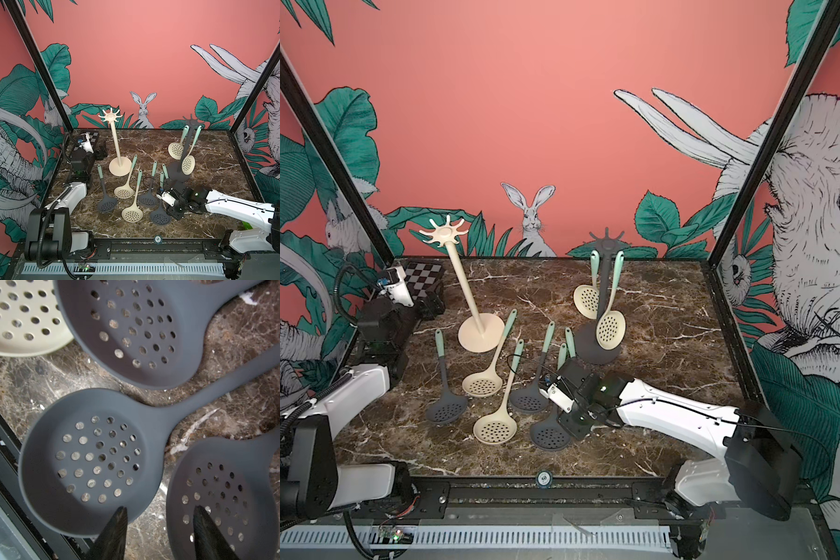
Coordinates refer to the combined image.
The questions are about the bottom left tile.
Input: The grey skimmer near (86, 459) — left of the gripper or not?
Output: yes
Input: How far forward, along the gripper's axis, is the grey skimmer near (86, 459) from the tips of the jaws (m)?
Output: 0.039 m
